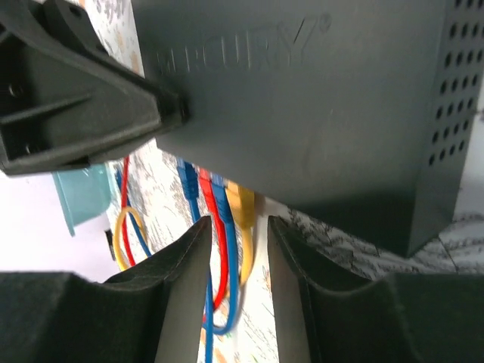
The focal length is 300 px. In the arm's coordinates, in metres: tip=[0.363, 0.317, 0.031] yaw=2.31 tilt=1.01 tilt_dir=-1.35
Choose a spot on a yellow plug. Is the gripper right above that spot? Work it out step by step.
Yellow plug: at (240, 198)
Where the gripper would land: (243, 221)
Error right in the image: about 0.001 m
Error up in the image: about 0.014 m
Image right, in the arm's axes = (cos(yaw), sin(yaw)) = (cos(2.31), sin(2.31)) = (-0.674, 0.739)
Image up, in the arm's axes = (-sin(yaw), cos(yaw)) = (-0.739, -0.674)
Move = error right * image right + error up * image up = 0.001 * (-0.674, 0.739) + 0.014 * (-0.739, -0.674) = (-0.011, -0.009) m
Target = tip + move = (0.363, 0.317) + (-0.011, -0.009) = (0.352, 0.308) m
Length of the move = sqrt((-0.011)^2 + (-0.009)^2) = 0.014 m
Lined up (within 0.02 m)? 0.014 < 0.02, so yes
